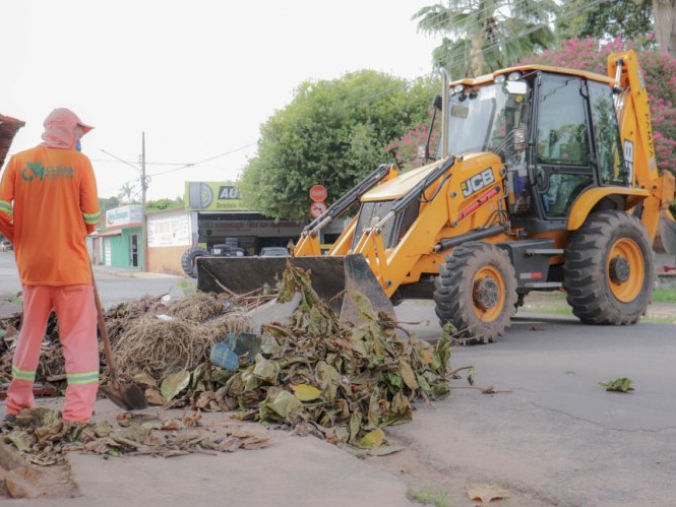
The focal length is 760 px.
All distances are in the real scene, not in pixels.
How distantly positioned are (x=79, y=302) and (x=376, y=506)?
2217 millimetres

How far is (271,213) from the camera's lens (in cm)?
2937

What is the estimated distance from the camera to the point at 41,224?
449 cm

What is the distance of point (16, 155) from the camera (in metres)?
4.54

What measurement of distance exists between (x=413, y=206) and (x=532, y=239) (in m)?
2.07

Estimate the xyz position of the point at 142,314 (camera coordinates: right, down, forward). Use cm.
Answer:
(-172, 54, 671)

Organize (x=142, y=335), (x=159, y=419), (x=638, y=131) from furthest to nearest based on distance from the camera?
1. (x=638, y=131)
2. (x=142, y=335)
3. (x=159, y=419)

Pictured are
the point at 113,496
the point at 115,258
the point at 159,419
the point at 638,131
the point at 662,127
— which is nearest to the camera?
the point at 113,496

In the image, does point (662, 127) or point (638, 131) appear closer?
point (638, 131)

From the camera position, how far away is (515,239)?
10109mm

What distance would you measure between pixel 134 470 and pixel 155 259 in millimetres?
43937

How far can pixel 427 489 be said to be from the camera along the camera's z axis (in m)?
3.74

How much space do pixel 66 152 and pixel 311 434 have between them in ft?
7.41

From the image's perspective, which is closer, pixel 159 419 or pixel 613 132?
pixel 159 419

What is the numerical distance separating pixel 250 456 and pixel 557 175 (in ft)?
23.4

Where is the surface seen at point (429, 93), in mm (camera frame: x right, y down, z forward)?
(3355, -5858, 28143)

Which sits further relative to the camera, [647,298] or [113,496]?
[647,298]

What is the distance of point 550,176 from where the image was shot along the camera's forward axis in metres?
9.91

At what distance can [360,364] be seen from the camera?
551 centimetres

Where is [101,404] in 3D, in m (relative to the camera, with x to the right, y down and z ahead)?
(-1.68, 1.08, 5.40)

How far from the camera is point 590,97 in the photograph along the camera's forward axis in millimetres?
10413

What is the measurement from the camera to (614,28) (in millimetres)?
26891

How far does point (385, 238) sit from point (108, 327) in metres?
3.49
